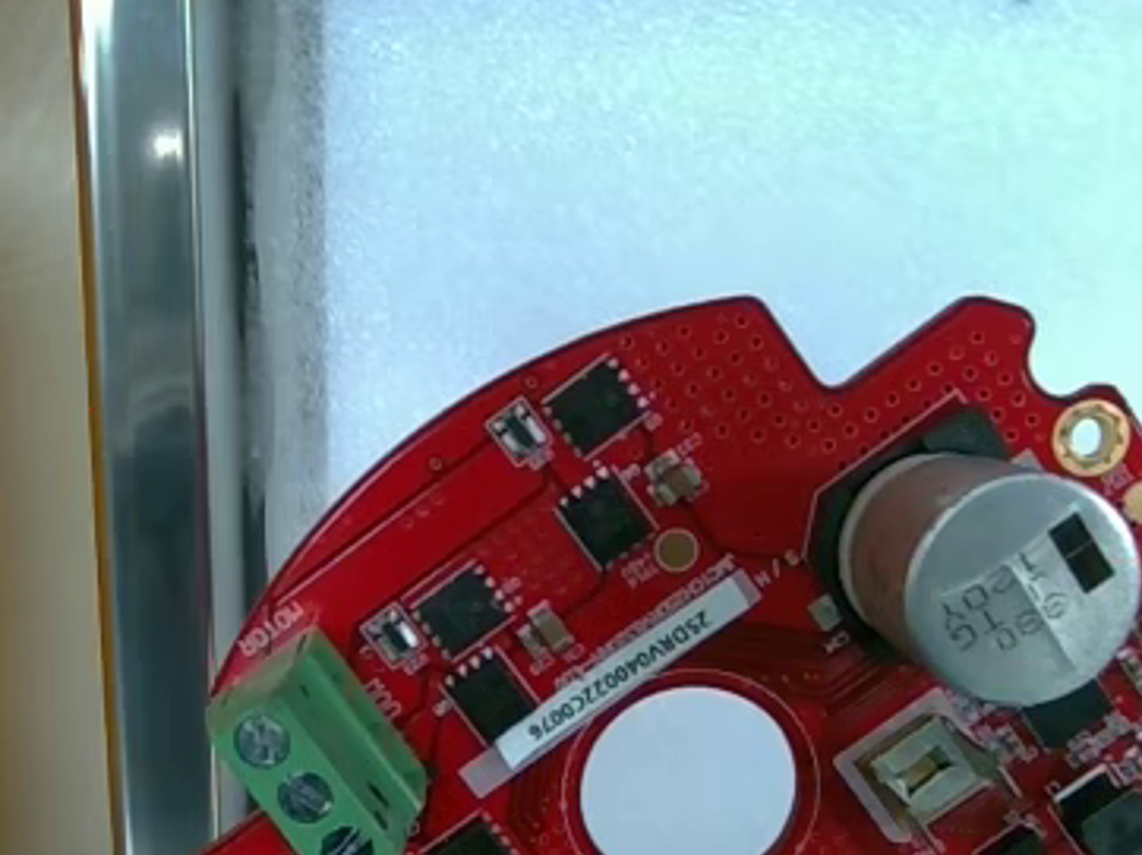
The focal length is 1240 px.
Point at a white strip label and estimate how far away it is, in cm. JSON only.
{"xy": [733, 597], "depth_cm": 10.7}
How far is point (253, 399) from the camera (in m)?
0.167
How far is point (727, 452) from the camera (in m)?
0.105
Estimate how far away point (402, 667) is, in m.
0.107
